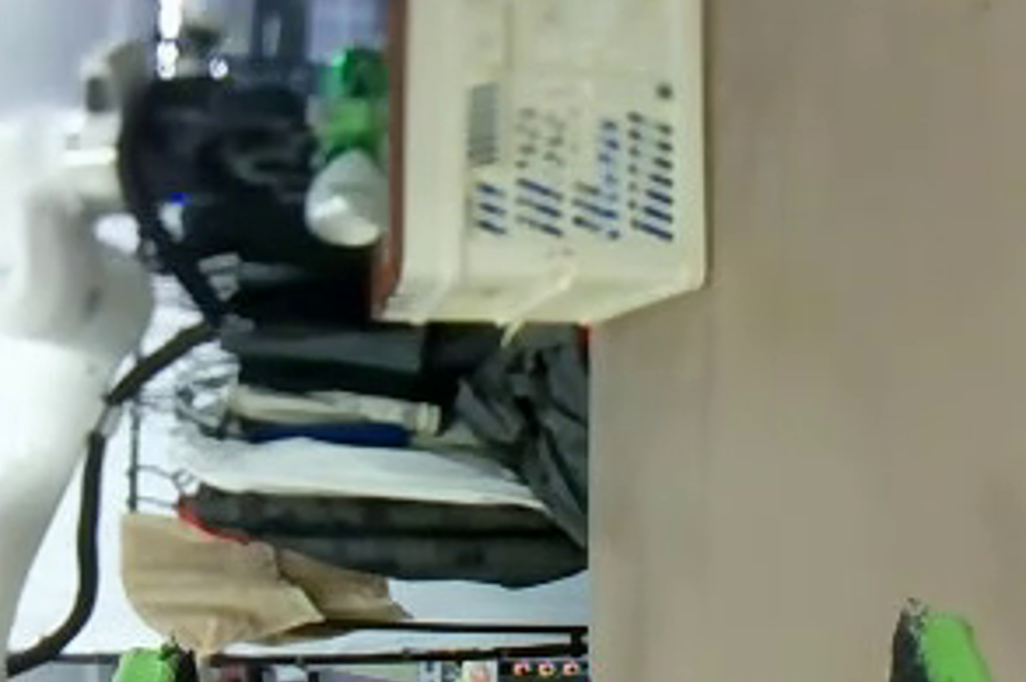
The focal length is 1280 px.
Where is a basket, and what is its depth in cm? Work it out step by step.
Location: (544, 22)
Edge pixels: (395, 110), (703, 119)
Size in the image = √((703 - 395)² + (119 - 110)²) = 308 px
Real size ≈ 20.2 cm
Distance from the camera = focal length · real size / size in the image = 1280 · 20.2 / 308 = 83.9 cm
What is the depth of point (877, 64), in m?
0.563
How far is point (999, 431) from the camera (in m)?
0.436
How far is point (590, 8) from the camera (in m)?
0.816
